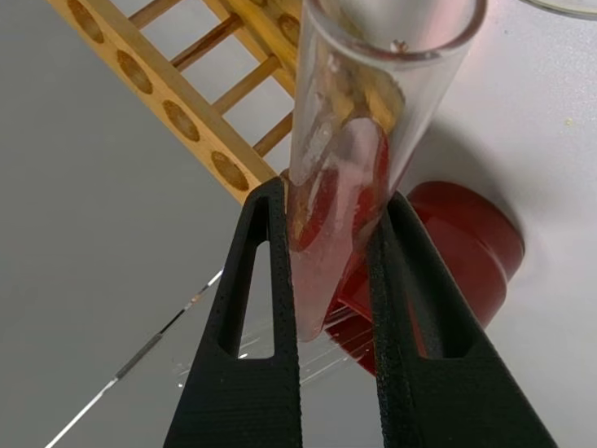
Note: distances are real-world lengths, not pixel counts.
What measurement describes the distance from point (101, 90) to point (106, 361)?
216 mm

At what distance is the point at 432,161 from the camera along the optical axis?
0.28 meters

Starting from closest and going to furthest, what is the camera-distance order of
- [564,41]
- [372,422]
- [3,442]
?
[564,41] < [3,442] < [372,422]

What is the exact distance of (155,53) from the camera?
21.1 centimetres

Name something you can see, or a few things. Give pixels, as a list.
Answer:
- tube (367, 106)

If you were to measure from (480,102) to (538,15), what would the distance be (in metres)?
0.05

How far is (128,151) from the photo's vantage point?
42.3cm

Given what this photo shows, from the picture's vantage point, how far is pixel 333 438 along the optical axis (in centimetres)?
44.8

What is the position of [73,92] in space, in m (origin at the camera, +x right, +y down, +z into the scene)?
(-0.182, -0.106, 0.415)

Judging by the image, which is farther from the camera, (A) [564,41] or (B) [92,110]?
(B) [92,110]

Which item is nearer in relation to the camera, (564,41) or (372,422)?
(564,41)

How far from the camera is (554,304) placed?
29.7 cm

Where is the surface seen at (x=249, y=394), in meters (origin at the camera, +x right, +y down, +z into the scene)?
(-0.007, 0.025, 0.077)

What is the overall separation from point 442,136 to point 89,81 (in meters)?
0.30

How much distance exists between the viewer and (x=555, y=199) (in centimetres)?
23.8

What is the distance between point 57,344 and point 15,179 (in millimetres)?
130

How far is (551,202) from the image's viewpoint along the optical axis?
241mm

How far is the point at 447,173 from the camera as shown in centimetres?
27.7
